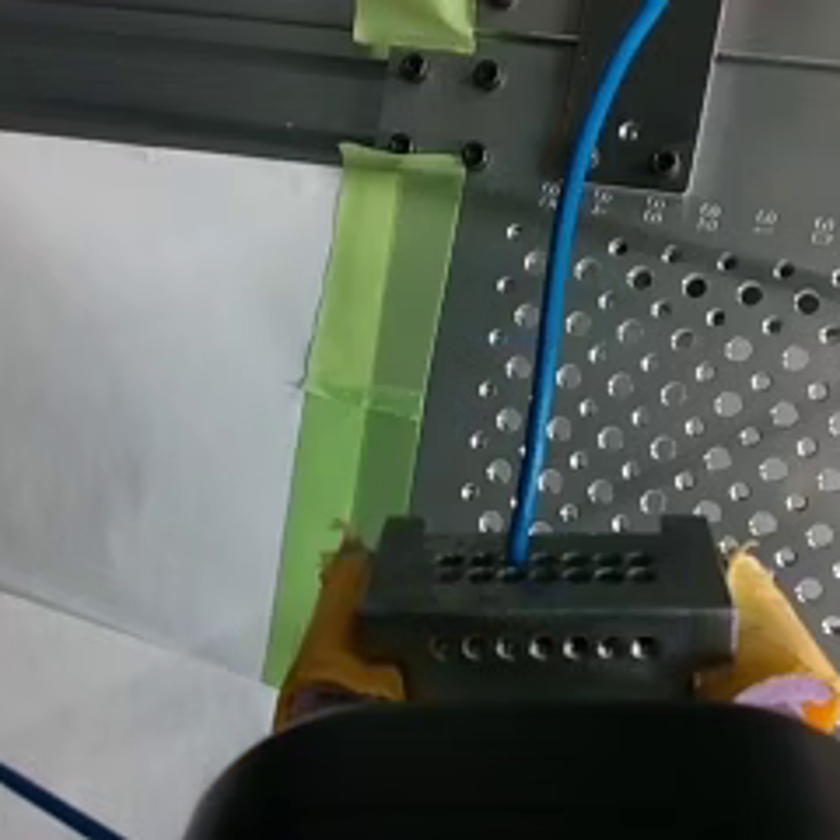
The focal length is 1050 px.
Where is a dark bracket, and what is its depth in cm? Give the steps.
Location: (589, 624)
Edges: (362, 610), (733, 610)
Size in pixels = 733 - 362 = 371 px
Real size ≈ 4.1 cm
Depth = focal length · real size / size in pixels = 1050 · 4.1 / 371 = 11.6 cm
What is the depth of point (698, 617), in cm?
11.5
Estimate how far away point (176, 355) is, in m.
0.436
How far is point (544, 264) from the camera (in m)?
0.396
